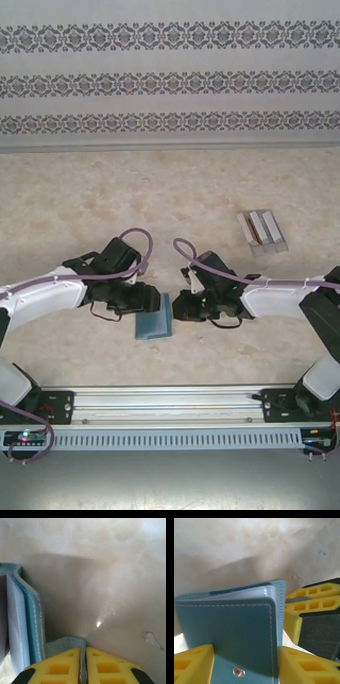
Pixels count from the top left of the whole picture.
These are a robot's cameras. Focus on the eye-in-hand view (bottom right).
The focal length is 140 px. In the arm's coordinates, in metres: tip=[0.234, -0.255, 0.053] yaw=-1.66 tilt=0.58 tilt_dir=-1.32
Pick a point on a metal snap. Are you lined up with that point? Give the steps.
Metal snap: at (238, 672)
Spot straight below the gripper: (245, 651)
Gap right in the image ~ -0.007 m
Gap up in the image ~ -0.012 m
Image right, in the arm's axes = (cos(yaw), sin(yaw)) = (cos(-1.66), sin(-1.66)) = (-0.089, -0.996)
Image up, in the arm's axes = (-sin(yaw), cos(yaw)) = (0.996, -0.089)
Move = gap right * image right + gap up * image up = -0.007 * (-0.089, -0.996) + (-0.012) * (0.996, -0.089) = (-0.011, 0.008) m
Goal = tip + move = (0.234, -0.255) + (-0.011, 0.008) = (0.223, -0.247) m
Length of the move = sqrt((-0.011)**2 + 0.008**2) = 0.014 m
Lined up (within 0.02 m)? 0.014 < 0.02, so yes
